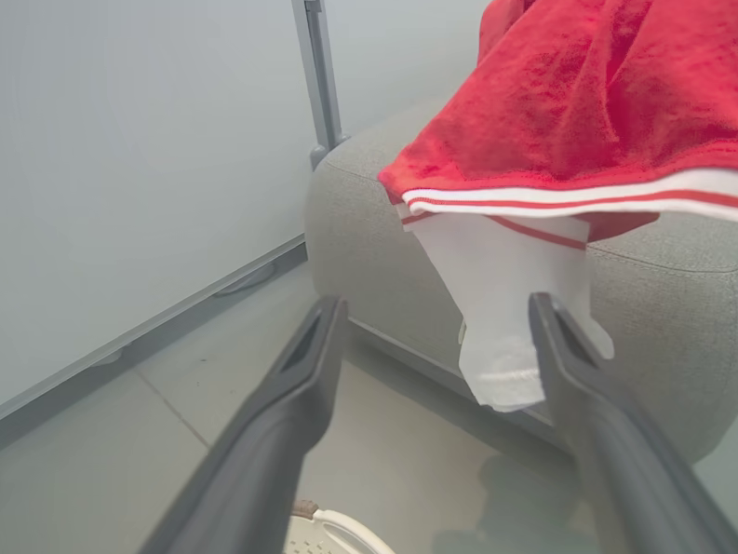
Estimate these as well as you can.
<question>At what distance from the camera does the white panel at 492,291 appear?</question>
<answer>about 205 millimeters</answer>
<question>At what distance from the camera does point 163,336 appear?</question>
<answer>about 825 millimeters</answer>
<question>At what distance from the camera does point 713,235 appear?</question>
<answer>about 333 millimeters</answer>
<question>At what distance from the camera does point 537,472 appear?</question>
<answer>about 544 millimeters</answer>
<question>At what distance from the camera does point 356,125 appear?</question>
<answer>about 938 millimeters</answer>
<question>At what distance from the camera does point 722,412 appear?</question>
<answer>about 353 millimeters</answer>
